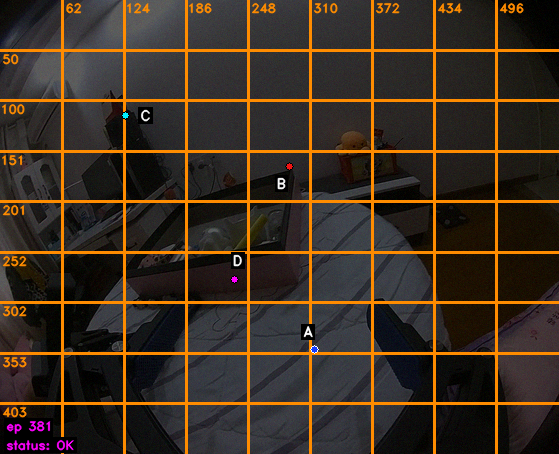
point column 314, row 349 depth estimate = 16.2 centimetres
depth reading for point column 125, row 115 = 94.8 centimetres
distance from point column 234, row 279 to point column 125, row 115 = 141.5 centimetres
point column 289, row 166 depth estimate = 132.3 centimetres
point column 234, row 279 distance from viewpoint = 24.7 centimetres
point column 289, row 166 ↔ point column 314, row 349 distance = 128.9 centimetres
